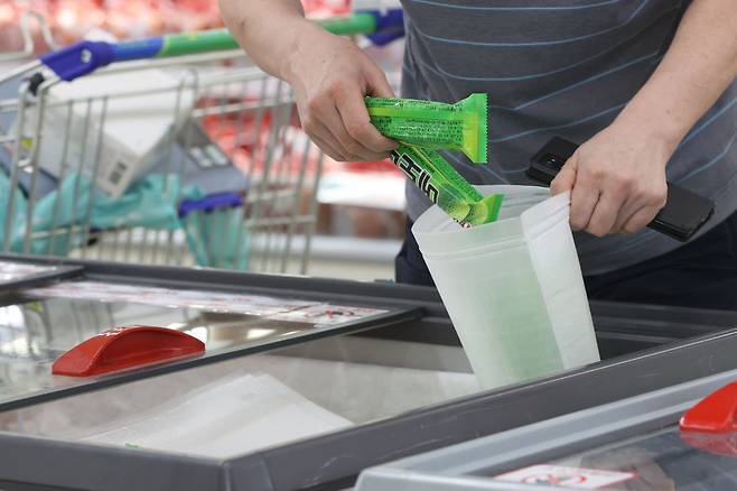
In the real world, the longest dimension of the black phone case at column 668, row 218 is about 0.16m.
Seen from the camera, of the warning sticker at column 566, row 476 and the green ice cream package at column 435, row 123 the further one is the green ice cream package.
At its longest, the red lid handle at column 126, row 350 measures roughly 0.13m.
The scene depth at the plastic packaging at column 513, row 287 is 1.61m.
